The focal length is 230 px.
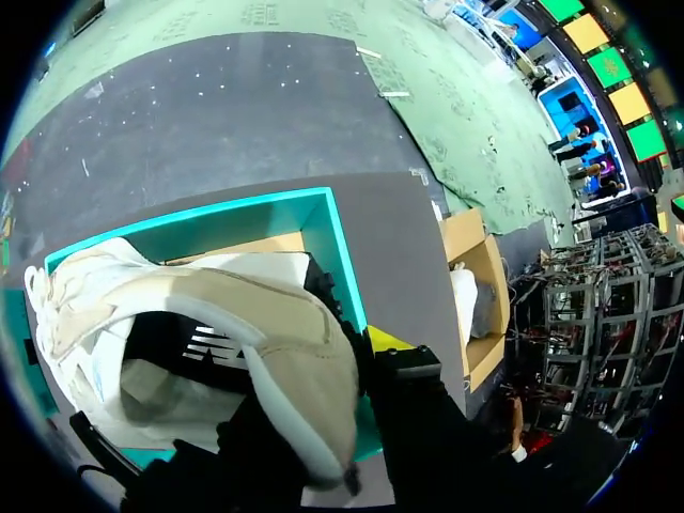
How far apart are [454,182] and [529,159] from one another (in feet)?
8.166

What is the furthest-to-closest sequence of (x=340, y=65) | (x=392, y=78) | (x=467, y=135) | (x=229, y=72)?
1. (x=467, y=135)
2. (x=392, y=78)
3. (x=340, y=65)
4. (x=229, y=72)

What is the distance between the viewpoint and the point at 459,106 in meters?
1.948

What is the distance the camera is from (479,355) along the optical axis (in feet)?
3.248

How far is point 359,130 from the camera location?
1.405m

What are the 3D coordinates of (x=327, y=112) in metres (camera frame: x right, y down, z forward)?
(-0.132, -0.902, 1.340)

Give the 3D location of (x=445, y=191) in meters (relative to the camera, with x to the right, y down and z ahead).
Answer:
(0.749, -0.416, 1.586)

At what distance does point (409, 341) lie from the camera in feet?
1.228

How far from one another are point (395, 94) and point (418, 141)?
50.6cm

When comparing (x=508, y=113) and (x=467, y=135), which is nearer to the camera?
(x=467, y=135)

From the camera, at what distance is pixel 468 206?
165.8cm

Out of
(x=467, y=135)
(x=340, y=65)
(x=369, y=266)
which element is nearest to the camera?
(x=369, y=266)

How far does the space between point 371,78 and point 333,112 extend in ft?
2.140

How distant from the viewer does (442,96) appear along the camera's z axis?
1.866m

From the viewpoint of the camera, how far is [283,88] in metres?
1.254

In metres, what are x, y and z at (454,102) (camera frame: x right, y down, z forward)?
(1.192, -1.598, 1.933)

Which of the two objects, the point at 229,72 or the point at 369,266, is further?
the point at 229,72

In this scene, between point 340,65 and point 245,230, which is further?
point 340,65

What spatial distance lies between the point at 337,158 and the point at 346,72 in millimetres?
936

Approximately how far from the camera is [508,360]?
1.584 metres

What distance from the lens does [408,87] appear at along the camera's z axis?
1.682 metres

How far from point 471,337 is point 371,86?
80.05 inches

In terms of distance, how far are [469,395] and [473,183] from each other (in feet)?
5.980
